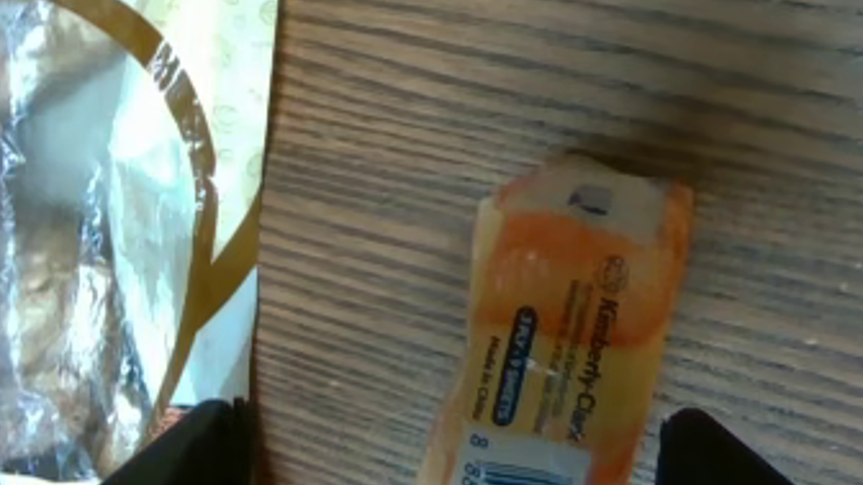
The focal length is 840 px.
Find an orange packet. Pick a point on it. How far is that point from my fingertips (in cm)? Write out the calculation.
Where the fingertips would meet: pixel (458, 448), depth ≈ 9.5 cm
Orange packet: pixel (558, 416), depth ≈ 9.7 cm
Ahead = object depth − fingertip depth = 9.7 − 9.5 = 0.2 cm
Right of the fingertips ≈ 1.2 cm
Down from the fingertips ≈ -0.3 cm
Distance = √(ahead² + right² + down²) = √(0.2² + 1.2² + (-0.3)²) = 1.3 cm
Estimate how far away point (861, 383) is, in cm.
13.6
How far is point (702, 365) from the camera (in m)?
0.144
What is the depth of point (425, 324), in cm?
15.9
